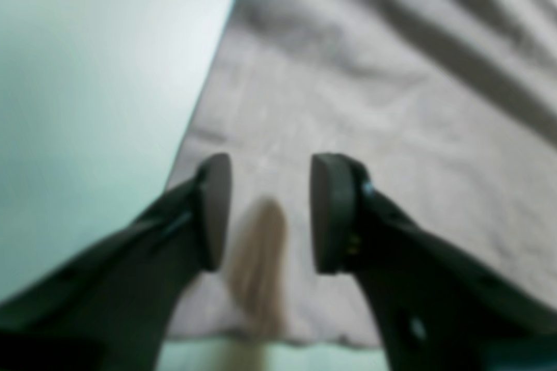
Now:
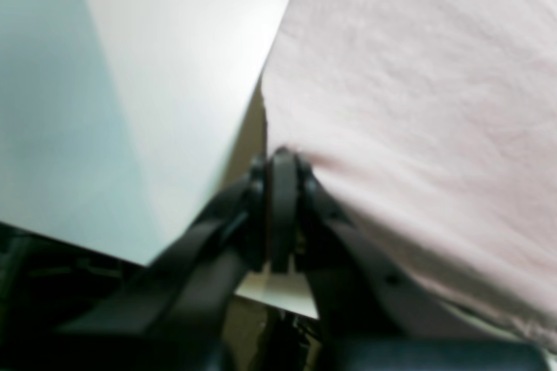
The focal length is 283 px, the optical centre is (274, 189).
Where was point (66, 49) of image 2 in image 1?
out of view
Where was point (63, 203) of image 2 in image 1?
out of view
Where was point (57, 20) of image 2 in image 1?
out of view
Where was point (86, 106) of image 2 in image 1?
out of view
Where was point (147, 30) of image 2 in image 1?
out of view
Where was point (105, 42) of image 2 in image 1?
out of view
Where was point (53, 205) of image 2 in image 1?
out of view
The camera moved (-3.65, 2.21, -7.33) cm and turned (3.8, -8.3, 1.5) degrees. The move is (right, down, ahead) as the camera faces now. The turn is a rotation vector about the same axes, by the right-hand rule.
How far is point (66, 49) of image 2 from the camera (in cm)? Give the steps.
In image 1: out of view, so can't triangulate
Depth by eye ≈ 16.5 cm
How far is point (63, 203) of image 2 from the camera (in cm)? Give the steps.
In image 1: out of view, so can't triangulate
Depth by eye ≈ 16.1 cm
